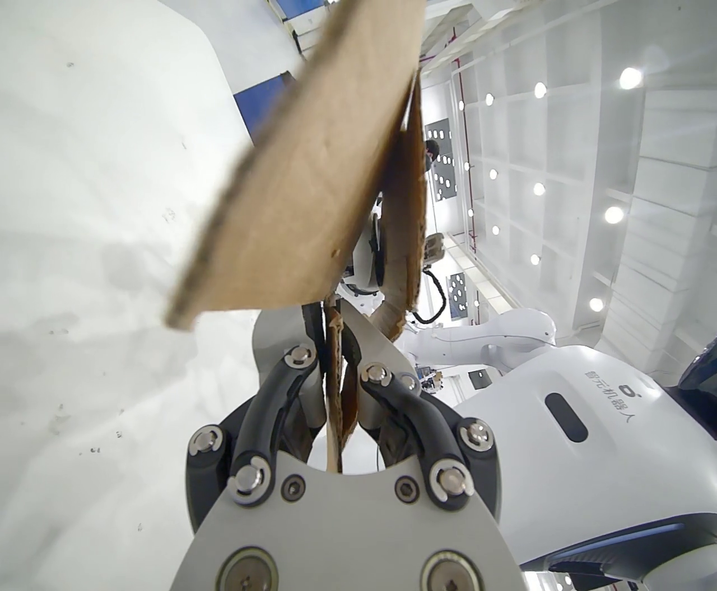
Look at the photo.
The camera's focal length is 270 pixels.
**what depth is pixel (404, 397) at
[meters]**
0.082 meters.

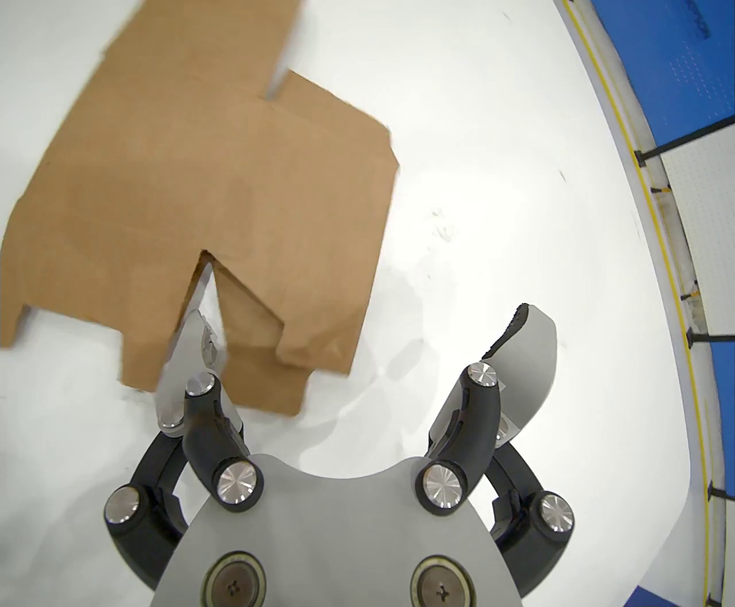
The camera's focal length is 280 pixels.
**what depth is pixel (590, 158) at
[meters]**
0.281 meters.

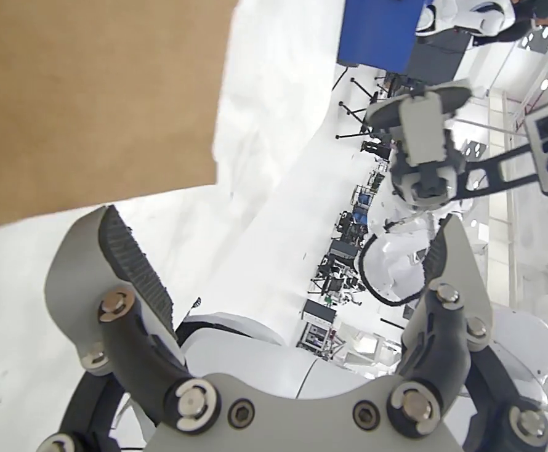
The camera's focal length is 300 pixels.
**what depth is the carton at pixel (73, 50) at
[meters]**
0.136 meters.

